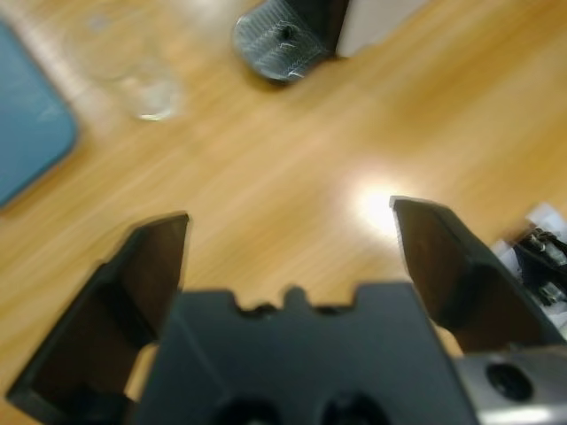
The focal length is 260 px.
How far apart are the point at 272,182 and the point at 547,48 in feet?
1.286

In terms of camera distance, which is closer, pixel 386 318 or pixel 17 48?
pixel 386 318

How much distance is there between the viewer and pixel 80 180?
0.293 m

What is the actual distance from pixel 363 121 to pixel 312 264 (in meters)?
0.176

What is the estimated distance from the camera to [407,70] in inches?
12.21

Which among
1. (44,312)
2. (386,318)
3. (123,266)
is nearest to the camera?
(386,318)

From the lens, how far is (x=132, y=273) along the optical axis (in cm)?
8.1

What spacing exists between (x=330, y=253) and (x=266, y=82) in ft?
0.692

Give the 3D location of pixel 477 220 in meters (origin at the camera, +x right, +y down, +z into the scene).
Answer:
(0.220, -0.011, 0.308)

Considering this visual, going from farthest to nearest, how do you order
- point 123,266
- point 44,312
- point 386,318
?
point 44,312 → point 123,266 → point 386,318

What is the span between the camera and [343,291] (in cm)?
30.0

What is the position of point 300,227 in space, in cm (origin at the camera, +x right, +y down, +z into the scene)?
(1.3, -0.2, 30.1)

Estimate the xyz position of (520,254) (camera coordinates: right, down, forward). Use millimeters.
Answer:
(259, 28, 292)

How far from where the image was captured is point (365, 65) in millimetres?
309

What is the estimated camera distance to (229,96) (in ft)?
0.991

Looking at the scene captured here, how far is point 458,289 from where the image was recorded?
7.9 centimetres

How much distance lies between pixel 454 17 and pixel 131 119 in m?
0.405

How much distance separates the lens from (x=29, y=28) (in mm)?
296

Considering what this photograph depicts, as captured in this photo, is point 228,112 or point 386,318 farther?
point 228,112

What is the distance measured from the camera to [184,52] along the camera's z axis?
0.302 meters

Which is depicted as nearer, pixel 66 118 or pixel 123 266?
pixel 123 266

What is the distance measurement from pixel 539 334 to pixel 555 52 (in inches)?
18.11

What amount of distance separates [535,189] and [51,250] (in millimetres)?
565
